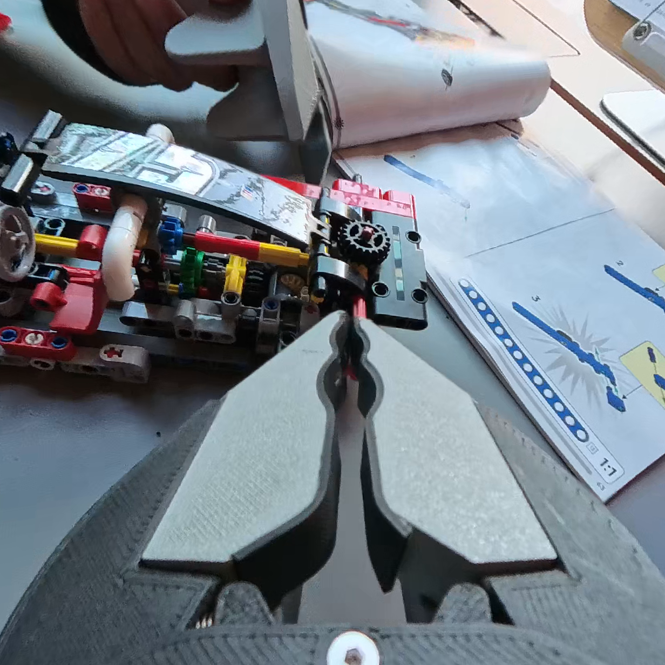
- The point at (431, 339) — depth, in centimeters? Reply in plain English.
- The camera sees the point at (431, 339) at a depth of 22.1 centimeters.
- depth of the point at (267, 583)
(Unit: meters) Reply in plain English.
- Seen from the camera, the point at (267, 583) lies at a depth of 0.066 meters.
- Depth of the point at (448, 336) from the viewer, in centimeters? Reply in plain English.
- The depth of the point at (448, 336) is 22.5 centimeters.
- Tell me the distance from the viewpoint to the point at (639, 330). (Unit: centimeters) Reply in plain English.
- The point at (639, 330) has a depth from the camera of 25.2 centimeters.
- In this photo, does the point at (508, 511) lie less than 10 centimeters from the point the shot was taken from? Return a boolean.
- True
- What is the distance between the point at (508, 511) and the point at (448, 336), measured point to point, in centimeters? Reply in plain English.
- The 3D distance between the point at (508, 511) and the point at (448, 336) comes to 16.2 centimeters.
